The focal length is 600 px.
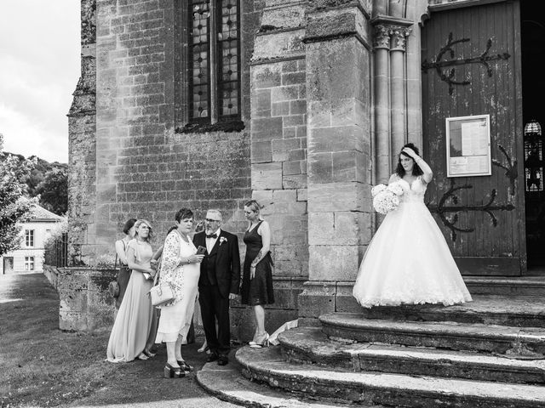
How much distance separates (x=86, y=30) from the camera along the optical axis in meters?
12.6

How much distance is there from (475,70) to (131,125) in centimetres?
659

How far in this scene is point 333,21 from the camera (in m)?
7.46

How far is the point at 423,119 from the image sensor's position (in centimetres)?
816

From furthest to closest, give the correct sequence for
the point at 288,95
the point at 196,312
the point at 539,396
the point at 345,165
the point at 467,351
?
the point at 196,312
the point at 288,95
the point at 345,165
the point at 467,351
the point at 539,396

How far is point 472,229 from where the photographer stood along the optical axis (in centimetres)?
782

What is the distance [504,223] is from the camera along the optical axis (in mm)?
7656

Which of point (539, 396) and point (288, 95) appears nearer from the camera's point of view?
point (539, 396)

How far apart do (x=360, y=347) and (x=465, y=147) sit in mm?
3413

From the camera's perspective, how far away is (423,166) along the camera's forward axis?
665 cm

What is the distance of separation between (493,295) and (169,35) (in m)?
7.71

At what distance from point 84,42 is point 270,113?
5.68 metres

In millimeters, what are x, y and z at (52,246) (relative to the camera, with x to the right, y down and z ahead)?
(-10575, 2066, 28719)

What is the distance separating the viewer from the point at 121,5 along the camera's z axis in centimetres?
1177

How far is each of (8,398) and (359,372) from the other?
3.76m

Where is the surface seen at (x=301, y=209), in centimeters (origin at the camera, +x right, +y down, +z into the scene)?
(42, 8, 874)

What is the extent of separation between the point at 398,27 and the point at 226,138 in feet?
13.1

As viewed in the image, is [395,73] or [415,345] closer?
[415,345]

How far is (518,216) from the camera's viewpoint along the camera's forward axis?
24.9 feet

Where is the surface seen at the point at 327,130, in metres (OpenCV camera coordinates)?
(0.68, -0.92, 7.43)

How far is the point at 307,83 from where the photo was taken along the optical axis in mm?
7609

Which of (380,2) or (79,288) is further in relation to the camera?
(79,288)

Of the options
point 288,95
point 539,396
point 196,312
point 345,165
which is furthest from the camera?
point 196,312
